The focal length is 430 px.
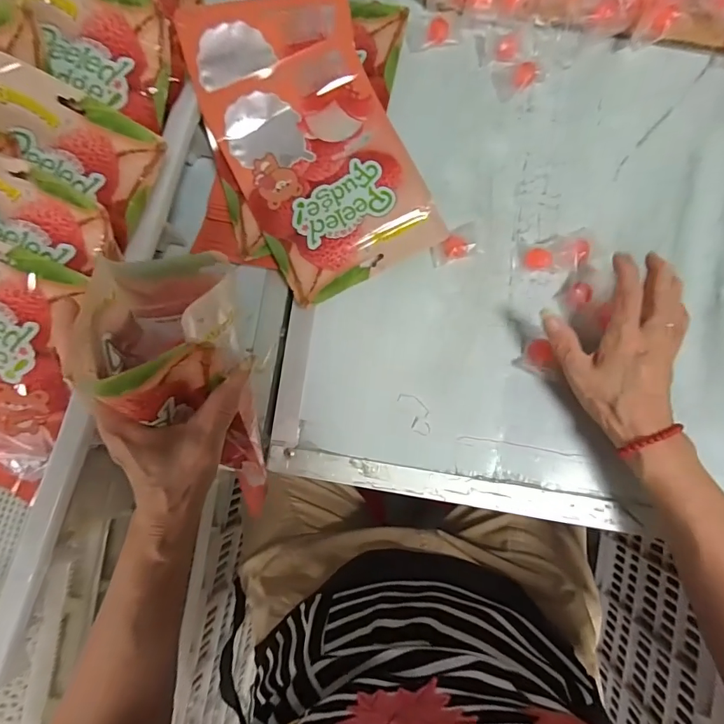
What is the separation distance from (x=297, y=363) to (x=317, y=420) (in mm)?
58

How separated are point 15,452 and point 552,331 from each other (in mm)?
468

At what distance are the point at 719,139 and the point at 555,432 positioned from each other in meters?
0.316

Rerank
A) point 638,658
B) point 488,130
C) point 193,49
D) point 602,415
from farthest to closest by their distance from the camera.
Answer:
point 638,658 > point 488,130 > point 193,49 > point 602,415

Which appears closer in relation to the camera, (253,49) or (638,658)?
(253,49)

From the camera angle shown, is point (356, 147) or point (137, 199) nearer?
point (137, 199)

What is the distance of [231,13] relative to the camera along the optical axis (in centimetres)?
37.1

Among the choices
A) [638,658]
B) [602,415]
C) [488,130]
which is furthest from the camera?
[638,658]

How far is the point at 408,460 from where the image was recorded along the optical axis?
0.389m

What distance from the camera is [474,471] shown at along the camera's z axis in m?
0.381

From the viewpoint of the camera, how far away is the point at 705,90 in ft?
1.327

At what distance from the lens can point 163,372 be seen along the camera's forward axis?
0.216 m

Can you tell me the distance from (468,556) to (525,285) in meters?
0.285

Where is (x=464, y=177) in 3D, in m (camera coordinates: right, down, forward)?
(0.100, -0.179, 0.413)

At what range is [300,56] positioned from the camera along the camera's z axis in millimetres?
400

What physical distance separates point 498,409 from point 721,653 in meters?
0.217

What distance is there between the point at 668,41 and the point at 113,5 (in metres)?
0.499

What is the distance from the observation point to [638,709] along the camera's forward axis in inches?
30.33

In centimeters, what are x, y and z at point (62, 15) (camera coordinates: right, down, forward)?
(-23.9, -27.6, 34.0)

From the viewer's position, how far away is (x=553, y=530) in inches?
18.89

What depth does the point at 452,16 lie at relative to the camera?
432 mm

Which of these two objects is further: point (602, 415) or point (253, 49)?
point (253, 49)

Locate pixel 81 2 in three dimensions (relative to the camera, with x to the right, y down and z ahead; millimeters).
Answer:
(-220, -281, 334)
